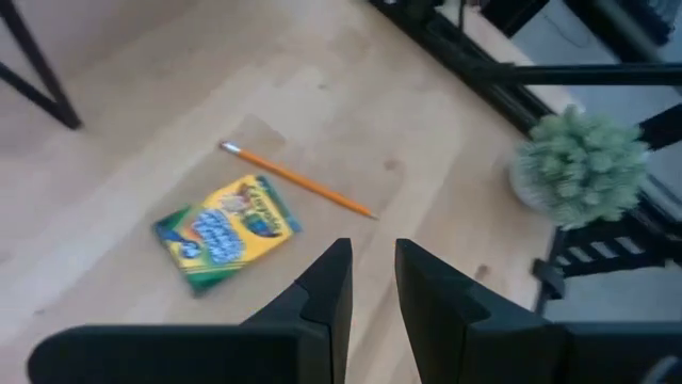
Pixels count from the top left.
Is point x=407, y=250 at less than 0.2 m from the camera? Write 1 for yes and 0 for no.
1
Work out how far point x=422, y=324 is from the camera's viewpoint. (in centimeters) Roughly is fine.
8 cm
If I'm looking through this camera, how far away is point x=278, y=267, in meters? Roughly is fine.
0.34 m
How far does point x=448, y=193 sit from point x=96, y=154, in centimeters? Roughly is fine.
39 cm
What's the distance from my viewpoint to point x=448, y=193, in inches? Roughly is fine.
18 in
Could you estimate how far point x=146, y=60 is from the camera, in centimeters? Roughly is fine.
36 cm
